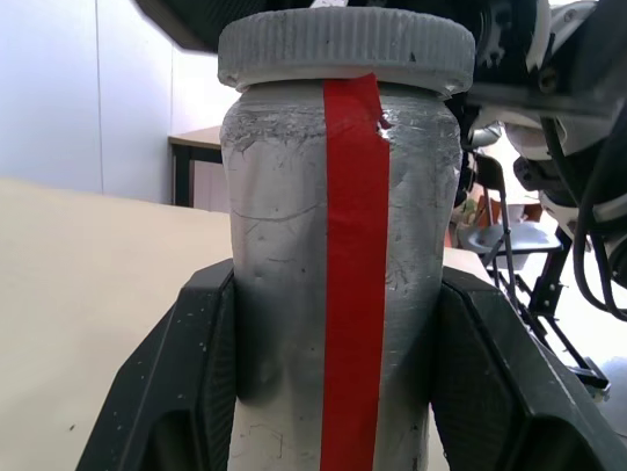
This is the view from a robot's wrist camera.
Does the point at (554,181) or the point at (265,448) sit farther from the camera?
Answer: The point at (554,181).
Please report the distance between the lens and the point at (428,371). No need to be exact.
Answer: 84 mm.
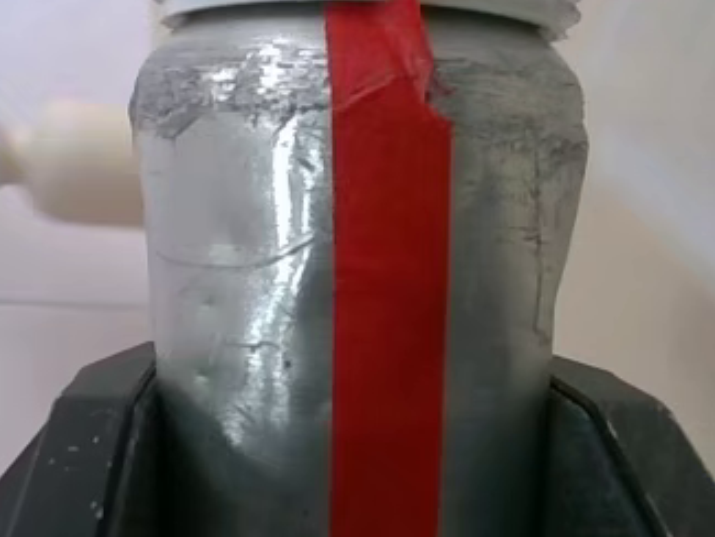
Please report the distance between the lens and the point at (438,234). No need to be exact.
Answer: 72 mm.
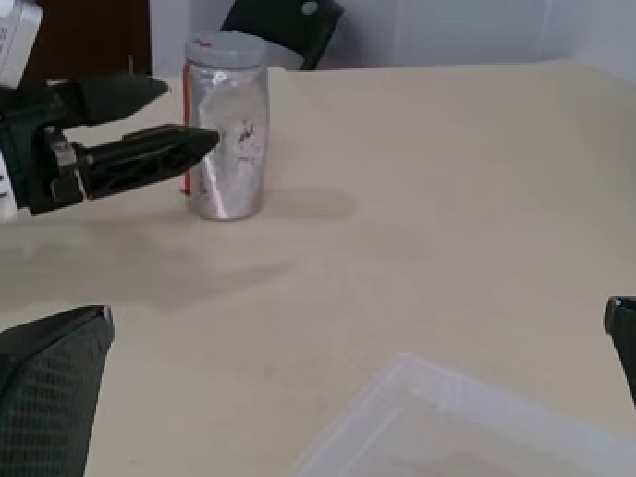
Please report the distance between the lens and the point at (80,318). No need to be exact.
Answer: 93 mm.
